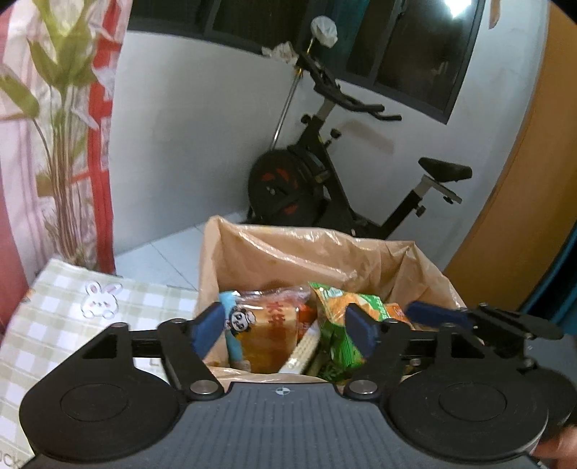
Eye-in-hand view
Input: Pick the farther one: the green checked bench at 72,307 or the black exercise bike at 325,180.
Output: black exercise bike
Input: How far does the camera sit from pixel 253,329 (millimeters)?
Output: 253
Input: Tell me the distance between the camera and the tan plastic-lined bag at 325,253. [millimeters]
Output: 339
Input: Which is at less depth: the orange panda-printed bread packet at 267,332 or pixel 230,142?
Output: orange panda-printed bread packet at 267,332
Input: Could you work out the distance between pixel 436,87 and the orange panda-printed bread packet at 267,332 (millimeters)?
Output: 1439
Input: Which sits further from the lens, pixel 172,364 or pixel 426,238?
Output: pixel 426,238
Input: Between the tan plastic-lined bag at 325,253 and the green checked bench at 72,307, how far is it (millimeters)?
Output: 418
